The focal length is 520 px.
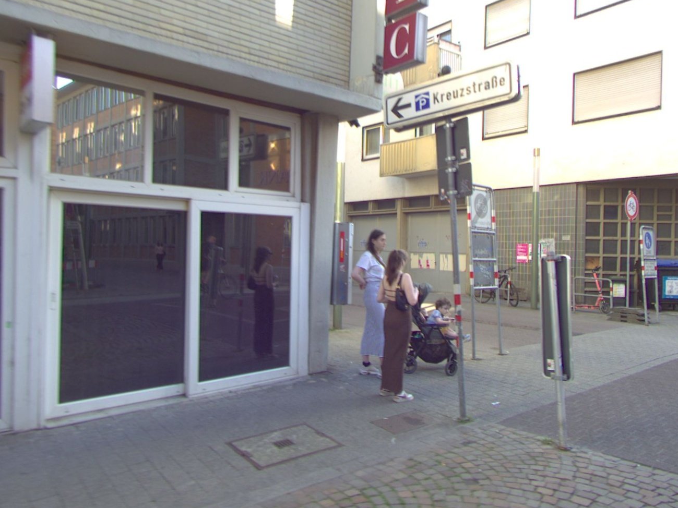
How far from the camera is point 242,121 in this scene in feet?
19.0

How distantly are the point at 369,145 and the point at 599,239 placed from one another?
36.0ft

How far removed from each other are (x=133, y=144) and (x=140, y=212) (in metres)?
0.63

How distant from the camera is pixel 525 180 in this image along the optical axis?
1714 centimetres

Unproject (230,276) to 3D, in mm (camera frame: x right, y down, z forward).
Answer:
(-1207, 237, 5699)

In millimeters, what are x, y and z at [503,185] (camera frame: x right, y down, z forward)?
(5606, -2244, 17911)

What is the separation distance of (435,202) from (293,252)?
48.8ft

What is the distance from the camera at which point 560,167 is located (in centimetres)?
1622

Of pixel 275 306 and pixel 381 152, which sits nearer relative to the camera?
pixel 275 306

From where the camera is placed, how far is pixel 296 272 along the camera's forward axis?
20.2 ft

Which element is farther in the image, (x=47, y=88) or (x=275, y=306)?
(x=275, y=306)

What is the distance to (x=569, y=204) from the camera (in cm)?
1611

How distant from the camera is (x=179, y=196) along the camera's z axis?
5.17 metres

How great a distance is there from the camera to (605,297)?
553 inches

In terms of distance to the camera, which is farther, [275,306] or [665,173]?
[665,173]

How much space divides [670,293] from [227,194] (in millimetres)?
13936

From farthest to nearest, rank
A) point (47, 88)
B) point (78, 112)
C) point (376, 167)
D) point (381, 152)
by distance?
1. point (376, 167)
2. point (381, 152)
3. point (78, 112)
4. point (47, 88)

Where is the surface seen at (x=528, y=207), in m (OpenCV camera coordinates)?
(6.18, -1.47, 17.18)

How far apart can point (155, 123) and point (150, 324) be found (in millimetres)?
1885

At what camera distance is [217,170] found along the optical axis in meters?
5.50

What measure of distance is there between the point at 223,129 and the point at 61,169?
176 centimetres

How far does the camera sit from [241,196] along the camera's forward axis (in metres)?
5.60

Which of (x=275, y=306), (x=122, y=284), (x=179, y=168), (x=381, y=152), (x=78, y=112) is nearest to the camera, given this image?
(x=78, y=112)
